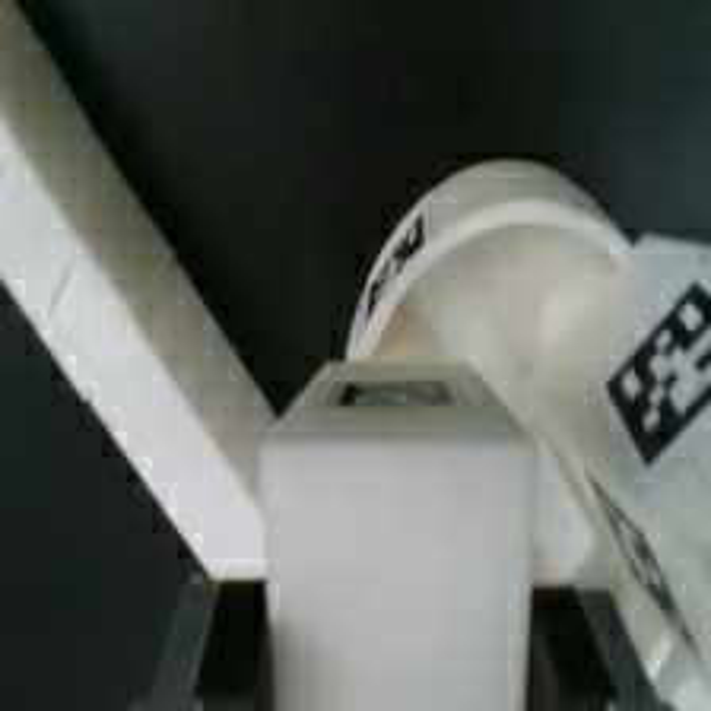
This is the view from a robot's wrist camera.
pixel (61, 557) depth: 19.7 centimeters
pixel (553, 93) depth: 14.8 centimeters
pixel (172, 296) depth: 15.8 centimeters
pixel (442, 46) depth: 14.7 centimeters
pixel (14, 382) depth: 18.2 centimeters
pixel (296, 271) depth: 16.5 centimeters
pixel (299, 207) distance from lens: 16.0 centimeters
